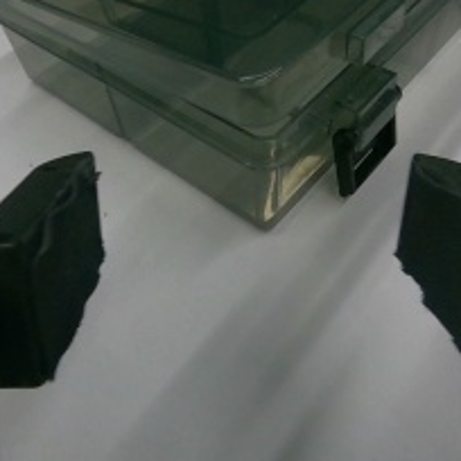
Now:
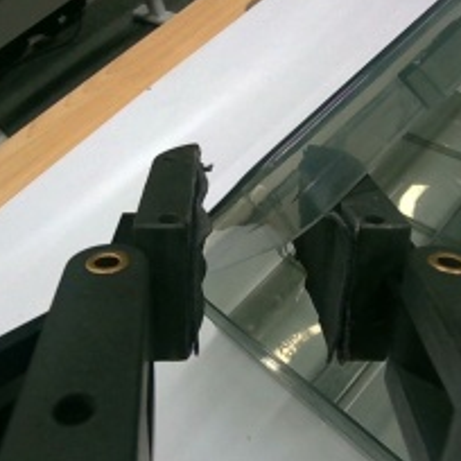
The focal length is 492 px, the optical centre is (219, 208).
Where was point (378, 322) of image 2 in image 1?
on the gripper
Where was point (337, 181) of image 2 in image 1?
moved
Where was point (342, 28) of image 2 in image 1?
out of view
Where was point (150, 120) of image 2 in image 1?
out of view
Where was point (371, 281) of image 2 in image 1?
on the gripper
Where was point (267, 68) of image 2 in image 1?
out of view
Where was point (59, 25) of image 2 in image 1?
out of view
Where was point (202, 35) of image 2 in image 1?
out of view
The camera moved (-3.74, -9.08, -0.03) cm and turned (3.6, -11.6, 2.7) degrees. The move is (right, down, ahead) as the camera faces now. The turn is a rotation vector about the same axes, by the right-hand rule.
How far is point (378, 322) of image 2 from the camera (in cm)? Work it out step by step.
Same point in image 1: it moves with the camera, so can't triangulate
Depth by eye ≈ 8.0 cm
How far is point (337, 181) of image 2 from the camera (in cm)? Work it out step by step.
Same point in image 1: it moved, so can't triangulate
Depth by eye ≈ 8.3 cm
